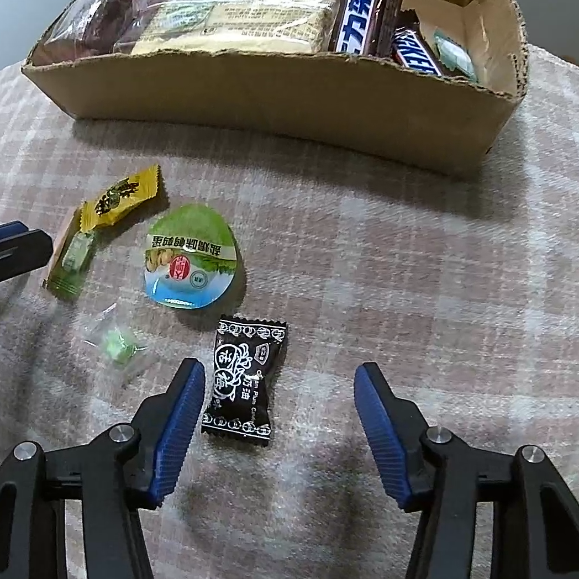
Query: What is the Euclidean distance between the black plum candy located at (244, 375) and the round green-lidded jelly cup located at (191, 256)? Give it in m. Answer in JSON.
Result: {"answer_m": 0.052}
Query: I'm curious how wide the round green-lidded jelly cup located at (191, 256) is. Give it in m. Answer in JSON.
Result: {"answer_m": 0.041}
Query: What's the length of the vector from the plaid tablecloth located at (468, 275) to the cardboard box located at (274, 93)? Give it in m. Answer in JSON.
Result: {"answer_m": 0.111}
